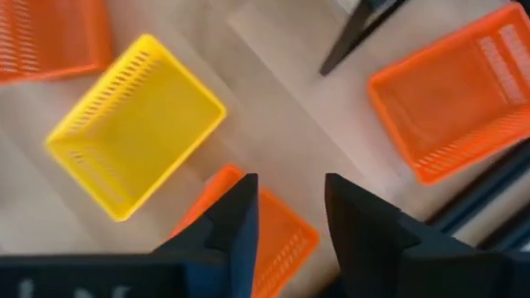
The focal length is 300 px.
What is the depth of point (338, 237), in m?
0.090
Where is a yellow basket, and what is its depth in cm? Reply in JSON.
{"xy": [147, 114], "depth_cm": 34.3}
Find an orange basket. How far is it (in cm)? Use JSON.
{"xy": [466, 98], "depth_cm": 32.1}
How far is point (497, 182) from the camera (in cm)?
31.6
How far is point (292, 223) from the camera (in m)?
0.331
